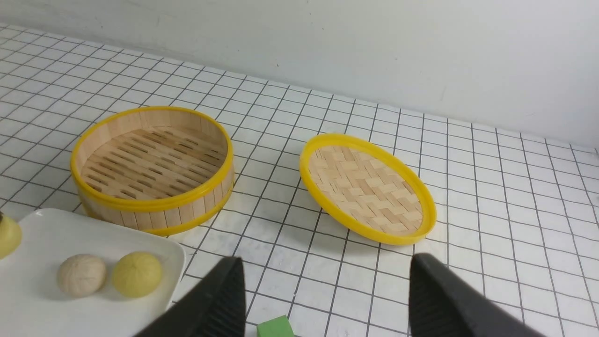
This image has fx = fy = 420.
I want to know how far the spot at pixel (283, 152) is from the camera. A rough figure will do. 75 centimeters.
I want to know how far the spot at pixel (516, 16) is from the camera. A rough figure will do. 71 centimeters.
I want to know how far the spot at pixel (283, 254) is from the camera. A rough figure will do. 58 centimeters.
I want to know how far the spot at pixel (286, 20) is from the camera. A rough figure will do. 82 centimeters.
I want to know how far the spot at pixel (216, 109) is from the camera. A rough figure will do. 82 centimeters.
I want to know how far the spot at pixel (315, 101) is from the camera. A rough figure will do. 87 centimeters.
